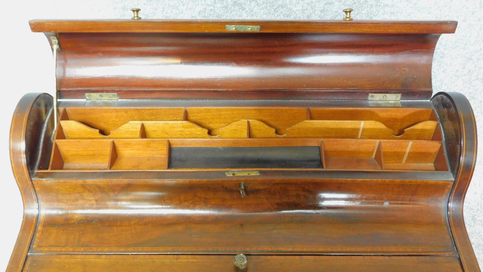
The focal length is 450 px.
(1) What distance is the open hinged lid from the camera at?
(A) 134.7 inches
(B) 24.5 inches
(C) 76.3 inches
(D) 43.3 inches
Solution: B
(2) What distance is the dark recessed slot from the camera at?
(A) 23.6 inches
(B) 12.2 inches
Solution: A
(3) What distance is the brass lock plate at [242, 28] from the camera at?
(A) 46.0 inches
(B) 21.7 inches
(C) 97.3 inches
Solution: B
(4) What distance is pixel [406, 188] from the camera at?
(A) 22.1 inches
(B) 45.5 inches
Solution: A
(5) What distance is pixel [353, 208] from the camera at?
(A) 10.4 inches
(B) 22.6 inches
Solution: B
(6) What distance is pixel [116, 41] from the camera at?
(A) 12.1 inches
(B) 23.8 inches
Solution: B
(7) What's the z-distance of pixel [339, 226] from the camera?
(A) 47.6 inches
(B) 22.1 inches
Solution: B
